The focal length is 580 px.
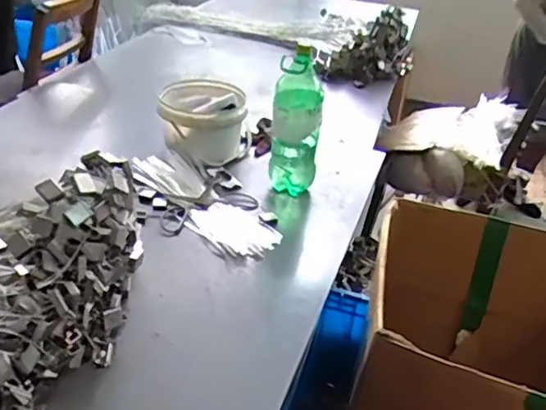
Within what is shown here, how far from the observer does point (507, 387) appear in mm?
851

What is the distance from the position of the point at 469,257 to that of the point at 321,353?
43.9cm

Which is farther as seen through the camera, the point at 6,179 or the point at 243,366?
the point at 6,179

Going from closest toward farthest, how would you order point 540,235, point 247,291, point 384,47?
point 247,291 → point 540,235 → point 384,47

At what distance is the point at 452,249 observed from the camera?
1335mm

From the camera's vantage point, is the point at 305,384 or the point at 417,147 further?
the point at 417,147

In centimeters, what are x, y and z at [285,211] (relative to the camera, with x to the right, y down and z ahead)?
(2.7, 1.3, 122.5)

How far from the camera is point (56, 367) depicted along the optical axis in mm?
740

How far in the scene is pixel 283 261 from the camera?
43.44 inches

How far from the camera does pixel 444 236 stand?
130.1 centimetres

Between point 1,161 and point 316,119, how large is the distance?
0.772 metres

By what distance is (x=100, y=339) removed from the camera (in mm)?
824

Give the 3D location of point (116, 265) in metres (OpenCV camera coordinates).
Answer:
(-0.221, 0.085, 0.823)

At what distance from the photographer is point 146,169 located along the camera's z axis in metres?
1.317

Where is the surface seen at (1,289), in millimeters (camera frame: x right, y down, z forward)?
(-342, 107, 732)

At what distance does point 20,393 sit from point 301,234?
653 mm

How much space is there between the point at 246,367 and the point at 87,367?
0.724 feet

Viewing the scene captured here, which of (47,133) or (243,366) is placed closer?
(243,366)

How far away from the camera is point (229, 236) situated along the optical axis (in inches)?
43.54

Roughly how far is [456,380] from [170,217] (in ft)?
2.025

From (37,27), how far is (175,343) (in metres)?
1.337

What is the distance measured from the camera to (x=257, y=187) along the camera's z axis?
130.0 cm

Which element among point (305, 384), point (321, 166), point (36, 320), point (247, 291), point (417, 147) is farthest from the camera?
point (417, 147)
